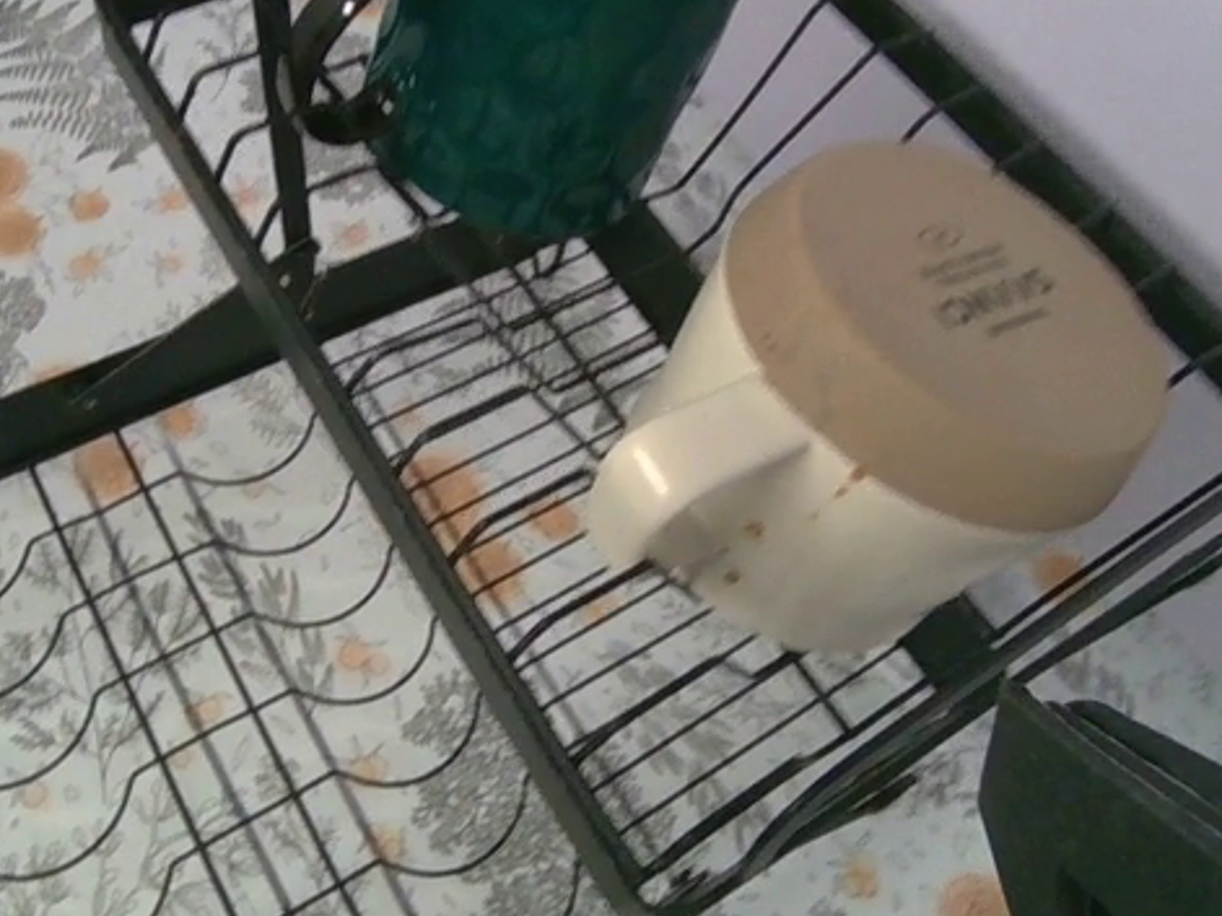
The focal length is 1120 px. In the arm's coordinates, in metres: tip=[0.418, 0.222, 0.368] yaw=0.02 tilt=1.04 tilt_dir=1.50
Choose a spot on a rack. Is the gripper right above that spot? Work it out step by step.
Rack: pixel (302, 595)
Where the gripper would land: below the image
Offset right in the image ≈ -0.044 m
Offset up in the image ≈ 0.162 m
Image right, in the arm's axes = (cos(yaw), sin(yaw)) = (cos(0.02), sin(0.02)) = (1.000, 0.020)
Image up, in the arm's axes = (-sin(yaw), cos(yaw)) = (-0.020, 1.000)
Move = offset right × image right + offset up × image up = -0.044 × (1.000, 0.020) + 0.162 × (-0.020, 1.000) = (-0.047, 0.161) m
Goal = tip + move = (0.418, 0.222) + (-0.047, 0.161) = (0.371, 0.383) m
Length of the move = √((-0.047)² + 0.161²) = 0.168 m
Lined up (within 0.02 m)? 0.168 ≥ 0.02, so no
